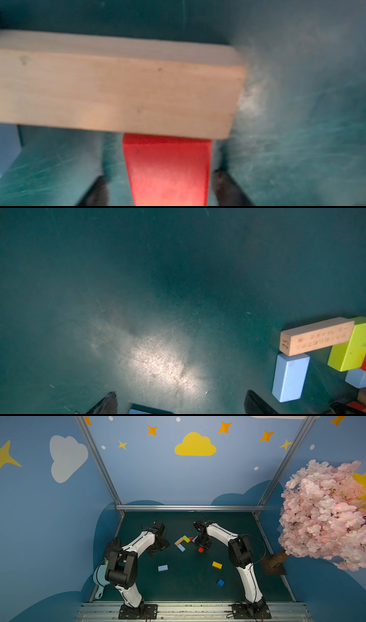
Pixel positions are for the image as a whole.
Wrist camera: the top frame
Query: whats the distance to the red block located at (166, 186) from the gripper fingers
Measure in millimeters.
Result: 25
